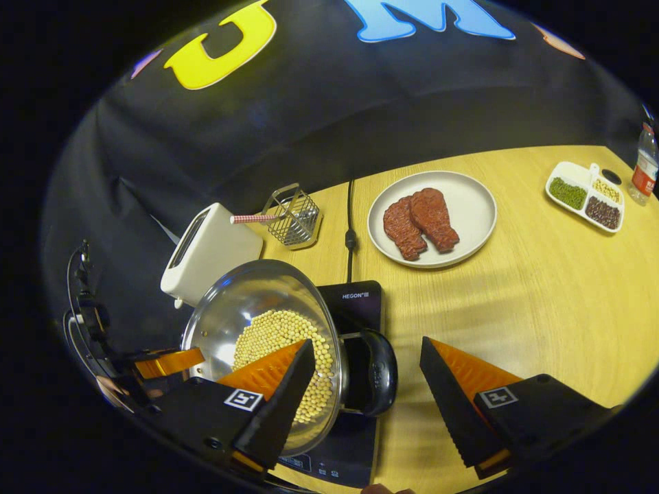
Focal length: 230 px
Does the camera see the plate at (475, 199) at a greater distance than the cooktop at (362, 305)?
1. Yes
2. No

1

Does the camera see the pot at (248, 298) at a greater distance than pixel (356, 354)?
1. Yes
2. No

1

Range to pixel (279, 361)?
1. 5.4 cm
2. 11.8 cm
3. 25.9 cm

2

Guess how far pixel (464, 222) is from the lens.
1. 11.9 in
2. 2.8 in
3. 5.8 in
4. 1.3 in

1

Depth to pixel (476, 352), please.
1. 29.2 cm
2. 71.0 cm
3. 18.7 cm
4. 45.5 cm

3

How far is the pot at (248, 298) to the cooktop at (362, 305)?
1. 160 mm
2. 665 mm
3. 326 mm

1

